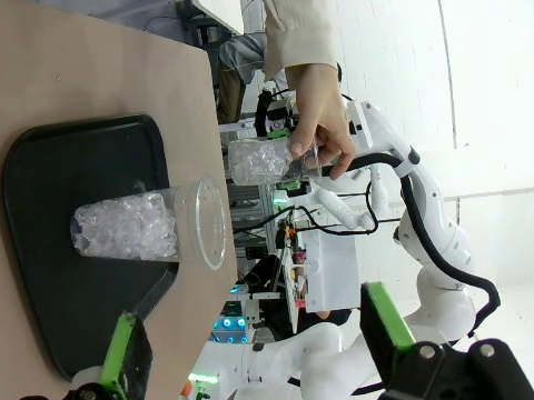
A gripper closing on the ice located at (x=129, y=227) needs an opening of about 0.060 m.
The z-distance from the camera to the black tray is 0.383 m.
